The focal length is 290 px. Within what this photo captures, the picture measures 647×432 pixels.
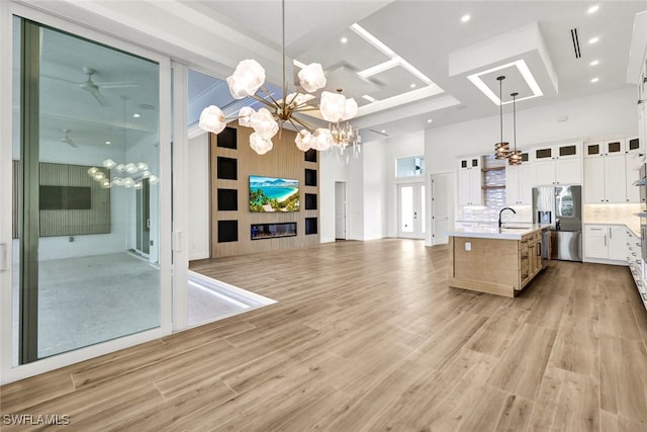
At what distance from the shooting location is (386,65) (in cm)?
570

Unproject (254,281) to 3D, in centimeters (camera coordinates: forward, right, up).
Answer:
(489, -117, -111)

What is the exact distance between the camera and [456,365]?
221 cm

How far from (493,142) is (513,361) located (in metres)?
6.91

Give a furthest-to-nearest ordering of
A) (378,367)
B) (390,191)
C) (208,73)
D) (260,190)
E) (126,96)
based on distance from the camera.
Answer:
(390,191) → (260,190) → (208,73) → (126,96) → (378,367)

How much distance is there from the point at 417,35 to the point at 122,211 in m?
4.47

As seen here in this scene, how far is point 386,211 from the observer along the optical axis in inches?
480

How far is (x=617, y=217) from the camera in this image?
605cm

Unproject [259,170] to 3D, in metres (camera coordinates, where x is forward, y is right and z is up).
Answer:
(8.52, -1.89, 1.34)

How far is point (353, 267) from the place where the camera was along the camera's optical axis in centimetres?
594

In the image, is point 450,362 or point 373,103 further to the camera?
point 373,103

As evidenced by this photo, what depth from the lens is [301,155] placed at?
384 inches

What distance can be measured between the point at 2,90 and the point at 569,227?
8747 millimetres

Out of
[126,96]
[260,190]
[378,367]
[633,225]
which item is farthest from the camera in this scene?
[260,190]

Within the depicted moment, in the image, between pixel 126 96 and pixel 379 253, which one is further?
pixel 379 253

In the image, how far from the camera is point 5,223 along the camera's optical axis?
210cm

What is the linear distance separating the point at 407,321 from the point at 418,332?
0.89 ft

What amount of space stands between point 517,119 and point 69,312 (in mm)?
9111

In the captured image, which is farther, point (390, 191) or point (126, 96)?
point (390, 191)

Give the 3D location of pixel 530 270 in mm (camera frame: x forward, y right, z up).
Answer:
(4316, 3086, -815)

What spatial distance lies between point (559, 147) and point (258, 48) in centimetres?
673

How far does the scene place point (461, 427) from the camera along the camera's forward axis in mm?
1591

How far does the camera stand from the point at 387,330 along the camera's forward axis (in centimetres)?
286
